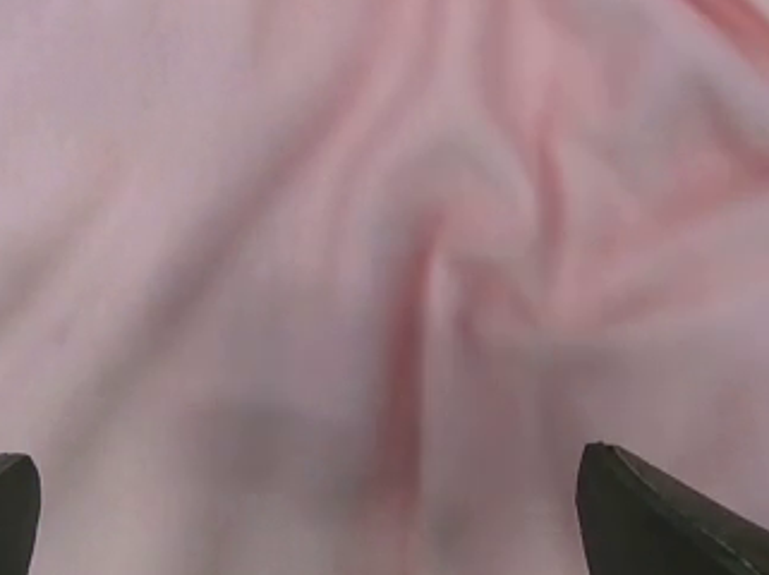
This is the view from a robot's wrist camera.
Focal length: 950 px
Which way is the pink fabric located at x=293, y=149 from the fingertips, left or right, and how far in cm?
left by 0.3
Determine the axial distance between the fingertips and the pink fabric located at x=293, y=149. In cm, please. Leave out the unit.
6.4
